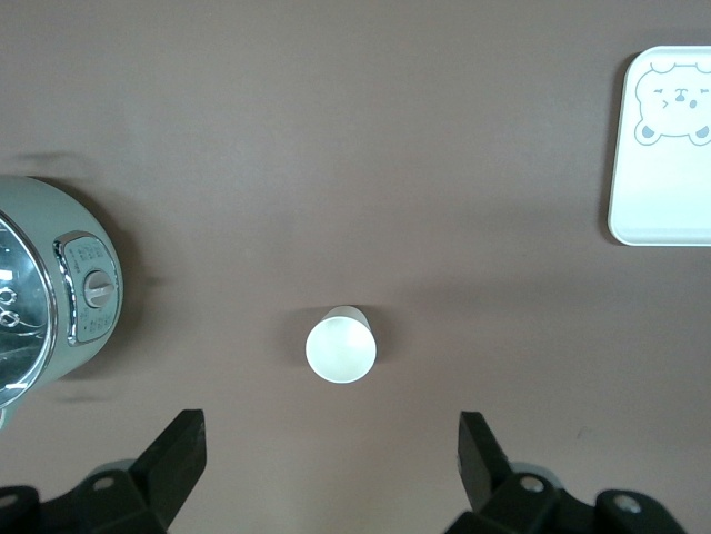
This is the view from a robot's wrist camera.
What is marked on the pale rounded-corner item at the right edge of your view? It has a simple line drawing of a cute animal, like a bear, lying on its front.
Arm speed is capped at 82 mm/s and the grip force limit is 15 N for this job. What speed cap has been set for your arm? 82 mm/s
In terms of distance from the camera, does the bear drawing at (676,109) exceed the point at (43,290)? yes
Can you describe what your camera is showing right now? Looking down past two black gripper fingers, I see a pale green appliance with a dial on the left, a small white cylindrical item in the middle and a pale tray-like item on the right.
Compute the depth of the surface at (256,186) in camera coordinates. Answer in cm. 52.0
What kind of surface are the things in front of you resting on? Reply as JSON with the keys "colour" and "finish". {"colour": "greyish beige", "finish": "smooth and plain"}
